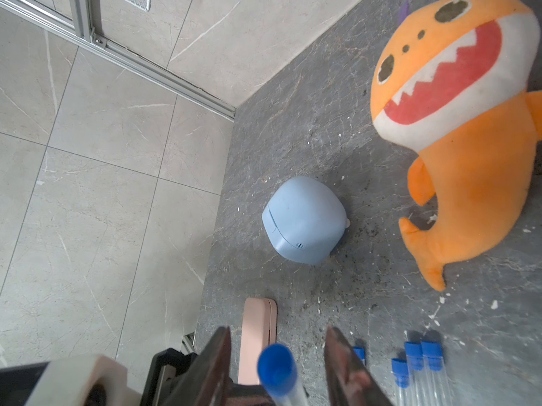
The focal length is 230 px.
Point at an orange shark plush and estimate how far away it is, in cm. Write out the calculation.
Pixel: (454, 107)
Opposite edges: (389, 40), (525, 200)
Size in the image = sqrt((525 - 389)^2 + (200 - 40)^2) = 210 px
Actual size: about 16.3 cm
Distance = focal length * actual size / size in the image = 230 * 16.3 / 210 = 17.9 cm
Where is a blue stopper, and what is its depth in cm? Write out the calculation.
Pixel: (276, 365)
Opposite edges: (258, 377), (295, 364)
Size in the image = sqrt((295 - 258)^2 + (377 - 364)^2) = 39 px
Actual size: about 1.5 cm
Distance = focal length * actual size / size in the image = 230 * 1.5 / 39 = 8.8 cm
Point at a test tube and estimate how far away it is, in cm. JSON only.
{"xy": [432, 349], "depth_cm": 20.5}
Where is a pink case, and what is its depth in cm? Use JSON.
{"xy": [261, 310], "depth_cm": 39.0}
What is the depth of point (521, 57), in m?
0.157
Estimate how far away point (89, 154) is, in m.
0.607
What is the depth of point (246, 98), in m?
0.768
